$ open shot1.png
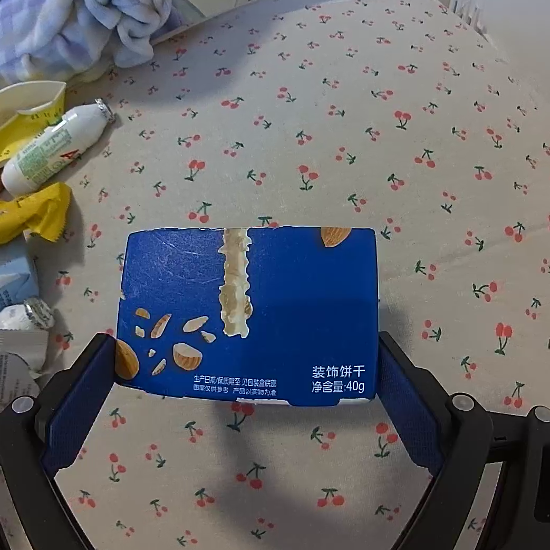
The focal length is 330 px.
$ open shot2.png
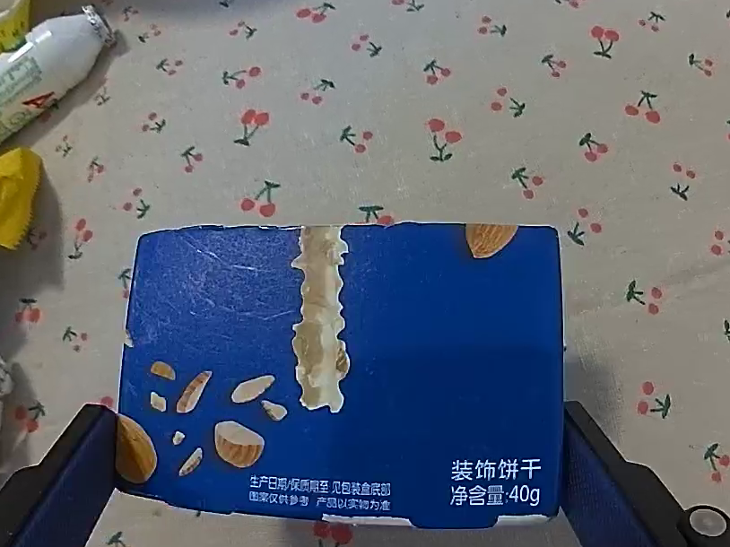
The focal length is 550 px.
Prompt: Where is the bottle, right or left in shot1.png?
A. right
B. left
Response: B

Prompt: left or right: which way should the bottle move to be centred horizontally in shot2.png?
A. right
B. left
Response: A

